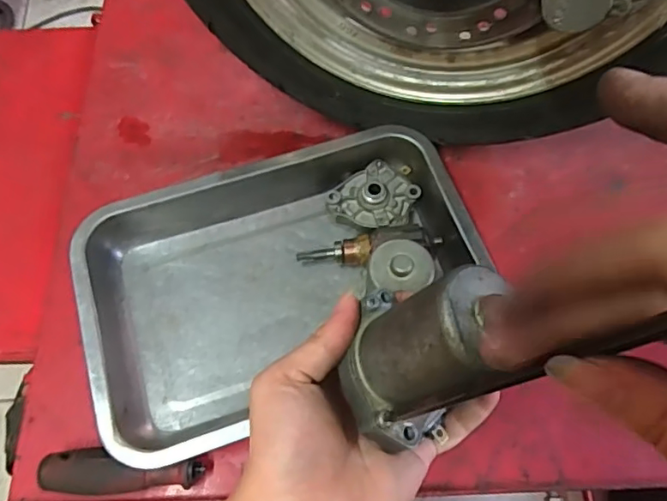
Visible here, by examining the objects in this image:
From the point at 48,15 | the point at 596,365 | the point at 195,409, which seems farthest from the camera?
the point at 48,15

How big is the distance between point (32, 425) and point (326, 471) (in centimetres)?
29.9

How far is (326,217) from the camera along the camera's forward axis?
0.493 metres

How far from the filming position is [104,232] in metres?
0.455

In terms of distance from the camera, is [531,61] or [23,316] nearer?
[531,61]

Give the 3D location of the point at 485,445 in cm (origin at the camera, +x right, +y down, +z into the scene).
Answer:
(11.8, 15.1, 42.4)

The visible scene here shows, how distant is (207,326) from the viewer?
45.1 cm

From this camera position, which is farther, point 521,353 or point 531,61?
point 531,61

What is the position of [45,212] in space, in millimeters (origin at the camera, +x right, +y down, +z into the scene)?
(-262, -35, 499)

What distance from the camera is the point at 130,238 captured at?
470 millimetres

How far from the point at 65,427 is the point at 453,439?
31.7 centimetres

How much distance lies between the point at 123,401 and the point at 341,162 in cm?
26.6

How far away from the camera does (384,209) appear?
1.542 feet

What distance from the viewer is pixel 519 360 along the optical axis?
0.181 meters

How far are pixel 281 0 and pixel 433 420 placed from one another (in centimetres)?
32.4

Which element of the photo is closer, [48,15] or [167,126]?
[167,126]

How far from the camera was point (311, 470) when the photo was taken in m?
0.241

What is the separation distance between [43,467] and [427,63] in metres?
0.422

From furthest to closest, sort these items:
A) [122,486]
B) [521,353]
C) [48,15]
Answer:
[48,15] → [122,486] → [521,353]

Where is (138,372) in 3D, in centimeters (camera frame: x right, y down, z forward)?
(-15.2, 9.5, 42.6)

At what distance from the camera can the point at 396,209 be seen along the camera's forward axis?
475mm

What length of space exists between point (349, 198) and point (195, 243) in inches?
5.52

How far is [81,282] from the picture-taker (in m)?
0.421
